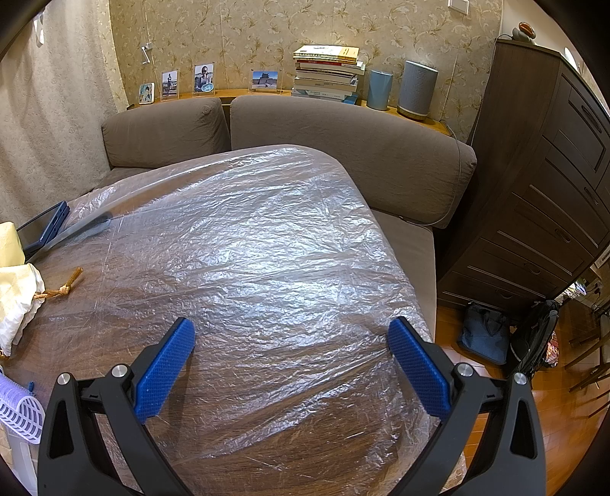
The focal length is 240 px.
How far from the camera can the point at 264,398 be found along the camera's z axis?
0.301 ft

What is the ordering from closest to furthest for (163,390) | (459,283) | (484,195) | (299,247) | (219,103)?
(163,390) < (299,247) < (484,195) < (219,103) < (459,283)

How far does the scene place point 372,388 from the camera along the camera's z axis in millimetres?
93

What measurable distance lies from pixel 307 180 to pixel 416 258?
78.3 centimetres

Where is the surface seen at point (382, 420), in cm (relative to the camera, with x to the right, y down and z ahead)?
(4.1, 7.5, 8.4)

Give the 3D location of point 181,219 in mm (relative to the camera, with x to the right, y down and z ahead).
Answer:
(-84, -27, 158)

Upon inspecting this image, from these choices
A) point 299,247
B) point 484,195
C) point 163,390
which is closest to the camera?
point 163,390

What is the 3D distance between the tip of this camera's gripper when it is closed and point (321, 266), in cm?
3.5

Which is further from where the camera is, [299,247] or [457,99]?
[457,99]

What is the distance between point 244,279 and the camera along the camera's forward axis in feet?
0.423

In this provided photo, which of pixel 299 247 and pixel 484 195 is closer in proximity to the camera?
pixel 299 247

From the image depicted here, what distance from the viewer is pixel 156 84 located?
92.6 centimetres

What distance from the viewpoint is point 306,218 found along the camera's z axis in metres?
0.158

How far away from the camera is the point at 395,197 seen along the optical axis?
836 millimetres

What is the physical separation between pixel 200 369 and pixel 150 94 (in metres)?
1.568

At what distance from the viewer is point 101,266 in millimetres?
133

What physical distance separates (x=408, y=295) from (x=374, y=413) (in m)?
0.068

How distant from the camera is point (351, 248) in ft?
0.469

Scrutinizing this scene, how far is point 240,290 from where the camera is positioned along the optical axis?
12.5 centimetres

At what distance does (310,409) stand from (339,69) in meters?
0.979

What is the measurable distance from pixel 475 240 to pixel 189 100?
1.377m

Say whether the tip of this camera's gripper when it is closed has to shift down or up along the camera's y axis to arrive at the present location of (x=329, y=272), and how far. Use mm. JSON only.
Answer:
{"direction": "up", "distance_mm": 28}

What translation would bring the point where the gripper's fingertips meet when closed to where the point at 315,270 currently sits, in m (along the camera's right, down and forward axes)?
(0.011, -0.029, 0.004)

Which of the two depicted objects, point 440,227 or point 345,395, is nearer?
point 345,395

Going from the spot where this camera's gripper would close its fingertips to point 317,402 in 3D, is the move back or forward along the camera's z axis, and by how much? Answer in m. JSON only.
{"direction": "back", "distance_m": 0.038}

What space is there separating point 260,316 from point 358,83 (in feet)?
3.349

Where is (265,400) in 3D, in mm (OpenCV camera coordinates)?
(-13, 64, 91)
